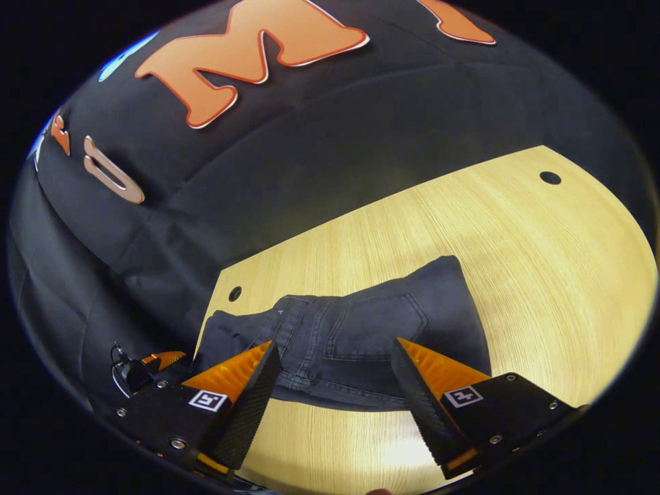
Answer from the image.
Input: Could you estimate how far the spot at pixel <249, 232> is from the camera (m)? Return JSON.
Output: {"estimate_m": 0.565}
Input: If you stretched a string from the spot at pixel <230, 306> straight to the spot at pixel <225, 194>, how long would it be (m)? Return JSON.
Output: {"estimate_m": 0.343}
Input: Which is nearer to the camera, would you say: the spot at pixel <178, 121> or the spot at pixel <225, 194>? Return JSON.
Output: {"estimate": "spot at pixel <178, 121>"}
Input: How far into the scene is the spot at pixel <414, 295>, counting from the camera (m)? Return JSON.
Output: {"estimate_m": 0.262}
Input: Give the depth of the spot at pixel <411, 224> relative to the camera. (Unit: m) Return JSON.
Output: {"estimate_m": 0.422}
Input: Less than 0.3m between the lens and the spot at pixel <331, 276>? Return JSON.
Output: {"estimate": false}
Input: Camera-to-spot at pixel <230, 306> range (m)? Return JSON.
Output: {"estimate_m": 0.553}
